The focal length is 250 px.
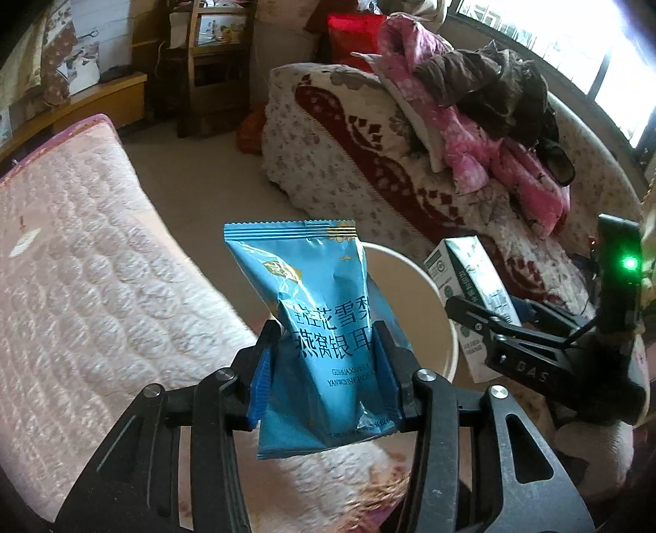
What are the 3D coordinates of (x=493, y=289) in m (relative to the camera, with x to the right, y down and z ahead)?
(0.134, 0.017, 0.166)

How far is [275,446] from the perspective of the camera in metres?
0.081

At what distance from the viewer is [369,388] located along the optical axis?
0.314ft

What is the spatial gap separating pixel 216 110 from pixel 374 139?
0.990m

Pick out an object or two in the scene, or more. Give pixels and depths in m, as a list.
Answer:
- blue snack packet (324,328): 0.105 m

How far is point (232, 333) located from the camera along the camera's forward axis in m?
0.177

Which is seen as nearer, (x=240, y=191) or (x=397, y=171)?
(x=397, y=171)

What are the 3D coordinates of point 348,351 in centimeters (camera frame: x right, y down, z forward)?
(1.0, 3.5, 10.2)

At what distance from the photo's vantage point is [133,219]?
0.688ft

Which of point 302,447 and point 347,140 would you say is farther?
point 347,140

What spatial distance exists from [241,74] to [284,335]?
148.6 centimetres

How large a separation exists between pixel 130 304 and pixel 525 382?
0.278 m

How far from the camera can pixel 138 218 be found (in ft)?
0.697

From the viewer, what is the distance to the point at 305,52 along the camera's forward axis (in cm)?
108.2

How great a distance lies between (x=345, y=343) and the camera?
10.4 cm

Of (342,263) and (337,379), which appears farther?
(342,263)

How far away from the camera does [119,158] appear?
0.877 feet
